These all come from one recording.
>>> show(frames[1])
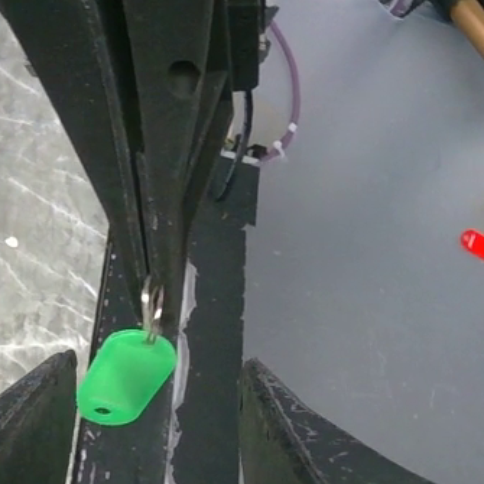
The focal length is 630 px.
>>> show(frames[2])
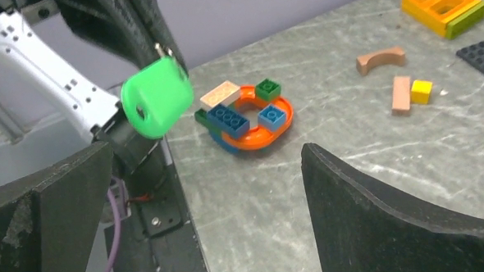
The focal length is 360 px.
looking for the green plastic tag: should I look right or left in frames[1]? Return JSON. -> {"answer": "left"}
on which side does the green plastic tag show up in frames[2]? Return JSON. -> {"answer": "left"}
